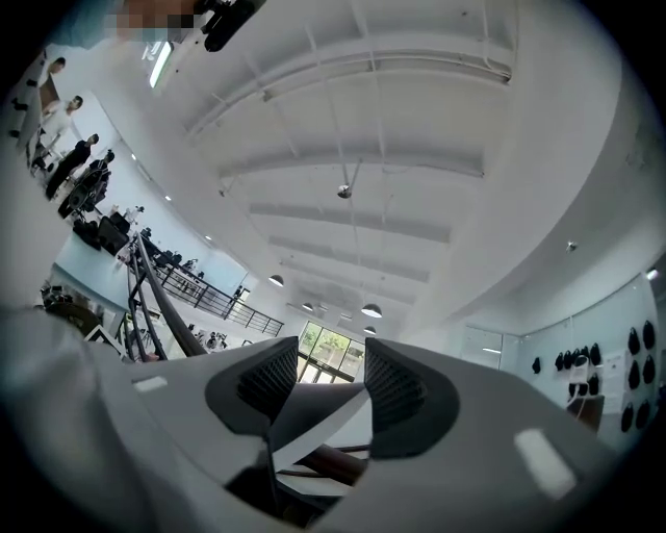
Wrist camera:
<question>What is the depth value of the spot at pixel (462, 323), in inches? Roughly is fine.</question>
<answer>roughly 89 inches</answer>
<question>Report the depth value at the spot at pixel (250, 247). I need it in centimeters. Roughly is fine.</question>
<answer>roughly 532 centimeters</answer>
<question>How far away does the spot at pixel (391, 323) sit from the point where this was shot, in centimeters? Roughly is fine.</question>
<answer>roughly 666 centimeters</answer>
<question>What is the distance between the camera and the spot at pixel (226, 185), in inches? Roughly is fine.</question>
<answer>roughly 146 inches</answer>
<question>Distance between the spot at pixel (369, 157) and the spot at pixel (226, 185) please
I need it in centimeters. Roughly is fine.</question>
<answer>roughly 390 centimeters</answer>
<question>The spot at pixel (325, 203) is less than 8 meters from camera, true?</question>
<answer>yes</answer>
